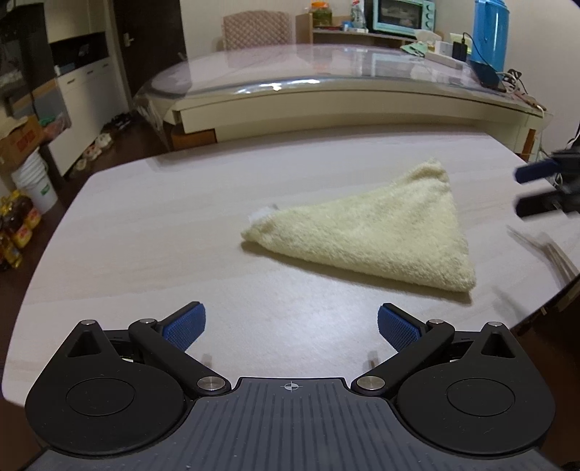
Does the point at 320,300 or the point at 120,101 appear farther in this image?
the point at 120,101

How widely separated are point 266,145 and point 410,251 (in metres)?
0.28

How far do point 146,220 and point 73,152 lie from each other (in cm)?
238.6

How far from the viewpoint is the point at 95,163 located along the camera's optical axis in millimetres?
1925

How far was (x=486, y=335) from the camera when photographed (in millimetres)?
71

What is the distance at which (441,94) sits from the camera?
40.5 centimetres

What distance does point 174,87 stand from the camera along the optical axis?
393 millimetres

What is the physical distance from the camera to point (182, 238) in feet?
0.84

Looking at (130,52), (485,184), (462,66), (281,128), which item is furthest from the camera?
(130,52)

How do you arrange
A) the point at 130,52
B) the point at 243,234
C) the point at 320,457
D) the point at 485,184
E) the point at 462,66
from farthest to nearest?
the point at 130,52 → the point at 462,66 → the point at 485,184 → the point at 243,234 → the point at 320,457

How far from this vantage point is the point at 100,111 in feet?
6.96

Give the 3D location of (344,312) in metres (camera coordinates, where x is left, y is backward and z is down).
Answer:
(-0.038, -0.192, 0.054)

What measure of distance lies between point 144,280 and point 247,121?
29.2 centimetres

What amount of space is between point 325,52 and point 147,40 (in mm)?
3007

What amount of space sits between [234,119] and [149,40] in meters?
3.25

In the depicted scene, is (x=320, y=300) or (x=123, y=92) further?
(x=123, y=92)

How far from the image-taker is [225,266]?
22.8 centimetres

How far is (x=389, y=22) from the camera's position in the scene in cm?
119.9

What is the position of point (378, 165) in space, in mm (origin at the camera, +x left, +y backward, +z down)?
(-116, -340, -96)

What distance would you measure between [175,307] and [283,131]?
33.4 cm

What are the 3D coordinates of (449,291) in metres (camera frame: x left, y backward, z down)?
(-0.131, -0.196, 0.045)

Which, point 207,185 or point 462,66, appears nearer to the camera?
point 207,185

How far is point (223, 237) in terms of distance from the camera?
0.25 meters
